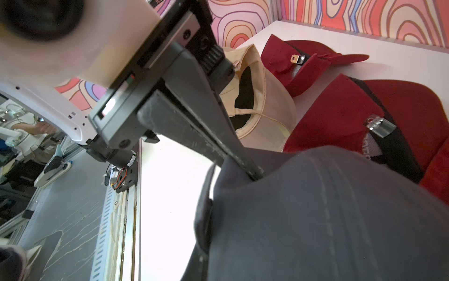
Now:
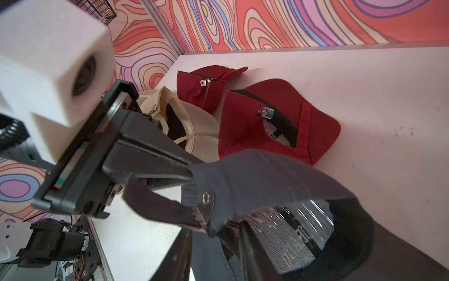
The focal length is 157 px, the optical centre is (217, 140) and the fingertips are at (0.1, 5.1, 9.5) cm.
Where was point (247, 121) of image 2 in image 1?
[343, 125]
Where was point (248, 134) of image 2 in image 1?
[332, 143]
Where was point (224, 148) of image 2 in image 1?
[294, 144]
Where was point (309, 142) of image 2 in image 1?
[441, 197]
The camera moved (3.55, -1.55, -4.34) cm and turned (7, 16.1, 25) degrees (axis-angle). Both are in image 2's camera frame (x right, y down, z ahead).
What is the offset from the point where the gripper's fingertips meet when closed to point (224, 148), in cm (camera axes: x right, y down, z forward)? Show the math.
Match in image 1: (294, 144)
Lens distortion: small
With the camera's turn undone = (294, 144) rotated by (-7, -16.1, -25) degrees = (245, 140)
Disparity in x = 245 - 224 = 21 px
Pixels from centre = 245 - 217 = 28 px
Depth = (focal length * move right - pixels from centre * move ahead) / disparity = (157 * 3.55 - 28 * (-4.34)) / 21 = (557.35 - (-121.52)) / 21 = 678.87 / 21 = 32.3 cm
Right of the camera = (x - centre x) * depth / focal length = (224 - 217) * 32.3 / 157 = 1.4 cm
Down from the camera = (y - centre y) * depth / focal length = (148 - 140) * 32.3 / 157 = 1.6 cm
From the fingertips = (right, down, depth) - fingertips = (1.4, 1.6, 32.3) - (0.1, 5.1, 9.5) = (1.3, -3.5, 22.8) cm
Between the fingers? no
